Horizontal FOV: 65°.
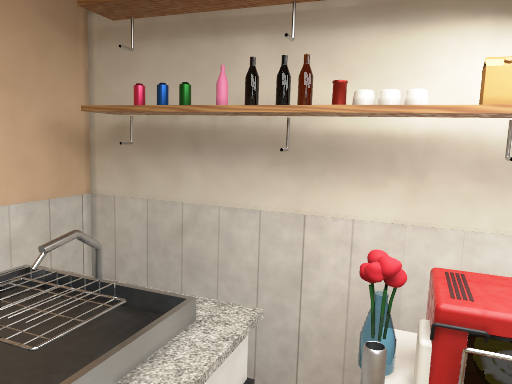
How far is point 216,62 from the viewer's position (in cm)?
221.6

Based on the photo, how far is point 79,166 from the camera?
2537 millimetres

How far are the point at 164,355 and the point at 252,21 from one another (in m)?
1.669

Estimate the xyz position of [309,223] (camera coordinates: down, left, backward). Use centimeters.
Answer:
(16.5, -28.1, -211.0)

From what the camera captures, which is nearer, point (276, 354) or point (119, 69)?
point (276, 354)

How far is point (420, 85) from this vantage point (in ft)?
6.078

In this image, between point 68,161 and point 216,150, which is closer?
point 216,150

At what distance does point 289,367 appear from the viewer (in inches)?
88.11

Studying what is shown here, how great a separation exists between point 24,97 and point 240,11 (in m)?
1.241

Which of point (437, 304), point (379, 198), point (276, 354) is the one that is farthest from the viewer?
point (276, 354)

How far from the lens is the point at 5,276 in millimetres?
1740

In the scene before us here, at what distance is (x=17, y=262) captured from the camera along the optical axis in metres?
2.178

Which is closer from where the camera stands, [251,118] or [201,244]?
[251,118]

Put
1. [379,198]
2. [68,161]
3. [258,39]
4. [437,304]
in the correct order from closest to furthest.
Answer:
[437,304]
[379,198]
[258,39]
[68,161]

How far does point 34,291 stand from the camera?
175.8cm

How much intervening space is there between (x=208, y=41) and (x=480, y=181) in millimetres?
1550

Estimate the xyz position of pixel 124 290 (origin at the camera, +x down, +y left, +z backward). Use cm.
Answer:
(39.9, 53.2, -162.6)

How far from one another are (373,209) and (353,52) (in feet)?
2.529

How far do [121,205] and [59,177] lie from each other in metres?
0.393

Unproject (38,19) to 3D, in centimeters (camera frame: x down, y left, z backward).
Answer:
(-94.0, 118.5, -218.9)

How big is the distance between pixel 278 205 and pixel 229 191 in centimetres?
29.8

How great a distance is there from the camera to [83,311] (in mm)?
1575

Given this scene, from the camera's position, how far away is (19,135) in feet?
7.011
